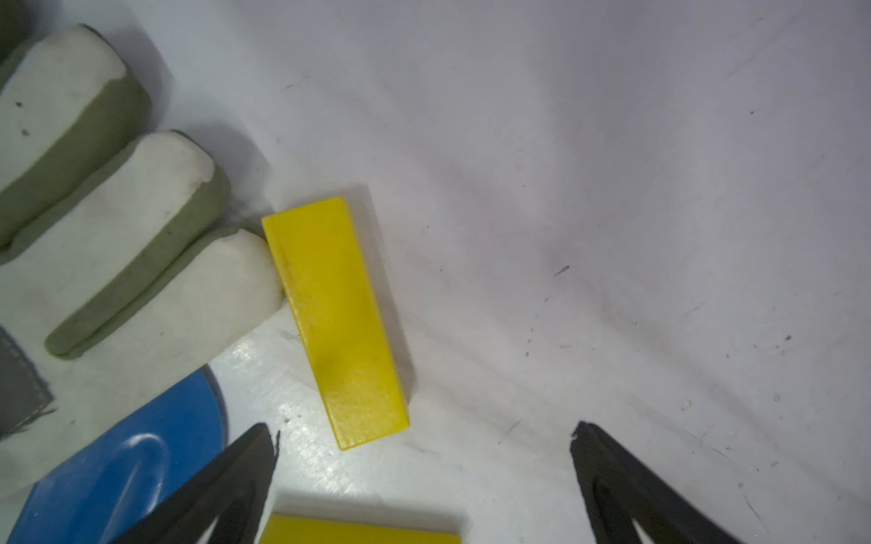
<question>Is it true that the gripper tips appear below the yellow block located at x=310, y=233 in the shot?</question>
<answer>yes</answer>
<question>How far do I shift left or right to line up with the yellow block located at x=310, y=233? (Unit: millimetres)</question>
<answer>44 millimetres to the left</answer>
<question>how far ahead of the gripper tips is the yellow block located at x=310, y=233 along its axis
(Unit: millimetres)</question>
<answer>44 millimetres</answer>
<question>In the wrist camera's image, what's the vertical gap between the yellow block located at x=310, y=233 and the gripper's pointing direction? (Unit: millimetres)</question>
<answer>48 millimetres up</answer>
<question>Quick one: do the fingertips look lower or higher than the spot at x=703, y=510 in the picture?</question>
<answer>higher</answer>
